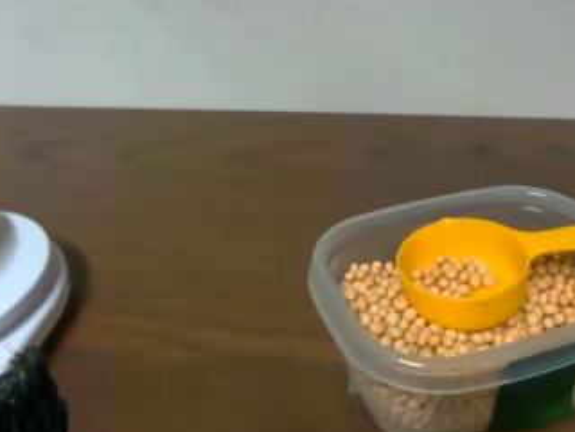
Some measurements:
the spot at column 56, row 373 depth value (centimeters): 33.2
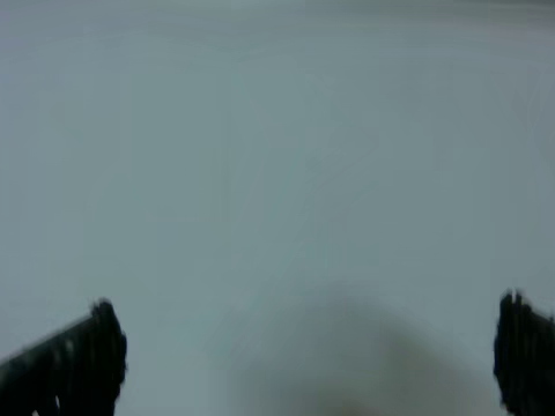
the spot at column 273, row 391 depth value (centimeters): 29.0
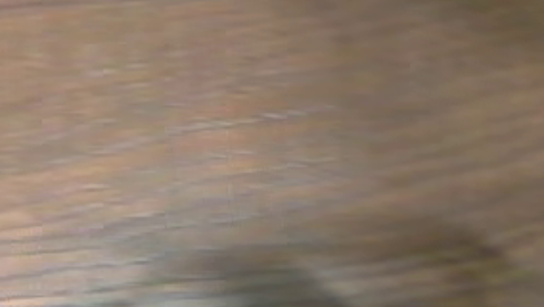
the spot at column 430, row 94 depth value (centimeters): 21.2
